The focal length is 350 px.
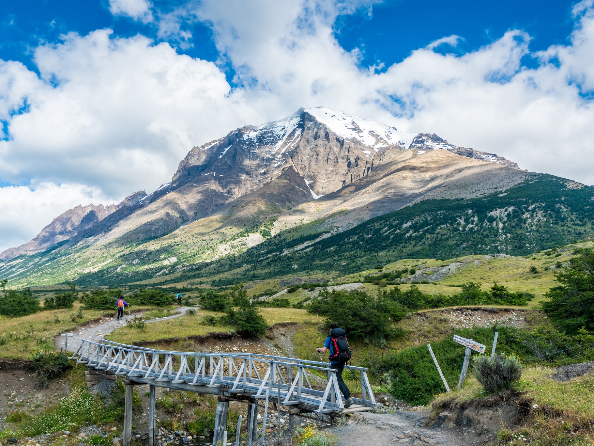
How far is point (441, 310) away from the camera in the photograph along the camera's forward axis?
120 ft

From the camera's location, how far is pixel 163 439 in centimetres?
1874

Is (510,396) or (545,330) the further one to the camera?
(545,330)

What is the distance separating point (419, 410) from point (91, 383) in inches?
707

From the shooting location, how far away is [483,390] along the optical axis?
423 inches

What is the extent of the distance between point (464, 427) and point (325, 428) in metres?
4.86

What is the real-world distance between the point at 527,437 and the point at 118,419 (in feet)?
65.0

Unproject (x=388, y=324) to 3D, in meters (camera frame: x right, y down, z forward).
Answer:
(8.83, 9.79, 34.06)

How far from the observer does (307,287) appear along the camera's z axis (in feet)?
218

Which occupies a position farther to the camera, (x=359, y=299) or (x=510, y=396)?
(x=359, y=299)

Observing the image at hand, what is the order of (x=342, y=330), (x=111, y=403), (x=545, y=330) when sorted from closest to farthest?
(x=342, y=330), (x=111, y=403), (x=545, y=330)

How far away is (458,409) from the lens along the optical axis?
35.7 feet

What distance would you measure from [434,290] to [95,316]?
39.2m

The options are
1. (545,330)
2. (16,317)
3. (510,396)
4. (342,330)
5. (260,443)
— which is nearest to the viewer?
(510,396)

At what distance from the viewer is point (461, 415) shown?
10.5 m

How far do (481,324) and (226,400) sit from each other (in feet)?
89.6

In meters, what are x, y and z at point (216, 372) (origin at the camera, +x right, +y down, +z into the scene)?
(-3.65, 6.76, 15.88)

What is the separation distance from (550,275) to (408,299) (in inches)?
926

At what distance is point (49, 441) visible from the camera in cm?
1650

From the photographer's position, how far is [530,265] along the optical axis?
192 feet

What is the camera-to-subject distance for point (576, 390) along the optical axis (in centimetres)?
897

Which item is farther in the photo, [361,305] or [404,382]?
[361,305]

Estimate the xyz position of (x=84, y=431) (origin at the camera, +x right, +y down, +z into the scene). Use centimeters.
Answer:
(-1080, 1062, 1778)
